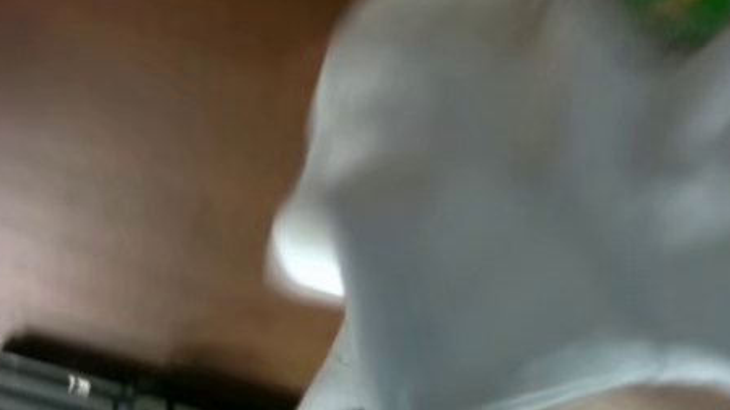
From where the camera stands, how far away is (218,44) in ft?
1.051

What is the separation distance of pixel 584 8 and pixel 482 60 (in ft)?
0.211

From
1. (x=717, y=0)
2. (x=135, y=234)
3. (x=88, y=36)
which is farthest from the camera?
(x=135, y=234)

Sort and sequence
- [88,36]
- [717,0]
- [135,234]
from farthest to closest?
[135,234], [88,36], [717,0]

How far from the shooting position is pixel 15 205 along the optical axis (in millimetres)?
351

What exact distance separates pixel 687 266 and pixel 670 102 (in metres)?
0.097

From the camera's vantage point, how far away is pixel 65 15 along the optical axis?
32.2 centimetres

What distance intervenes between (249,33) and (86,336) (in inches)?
9.18

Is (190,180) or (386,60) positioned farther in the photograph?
(190,180)

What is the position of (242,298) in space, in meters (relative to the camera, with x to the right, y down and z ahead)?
(-0.081, 0.064, 0.358)

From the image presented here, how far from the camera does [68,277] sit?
361mm

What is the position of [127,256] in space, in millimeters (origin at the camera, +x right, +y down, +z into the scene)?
(-155, 35, 355)

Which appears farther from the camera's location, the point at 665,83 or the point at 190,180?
the point at 190,180

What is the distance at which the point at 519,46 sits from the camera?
302 millimetres

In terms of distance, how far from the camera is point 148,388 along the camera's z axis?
1.144 ft

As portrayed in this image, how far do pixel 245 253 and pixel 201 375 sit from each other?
98 mm

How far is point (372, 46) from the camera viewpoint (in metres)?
0.306

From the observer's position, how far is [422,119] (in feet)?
0.981

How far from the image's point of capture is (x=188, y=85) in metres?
0.327

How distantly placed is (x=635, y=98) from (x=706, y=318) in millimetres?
135

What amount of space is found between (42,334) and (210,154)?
17.7 cm

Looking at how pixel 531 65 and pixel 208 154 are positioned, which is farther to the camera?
pixel 208 154

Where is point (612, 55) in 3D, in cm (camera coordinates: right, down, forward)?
(14.3, -8.6, 29.8)
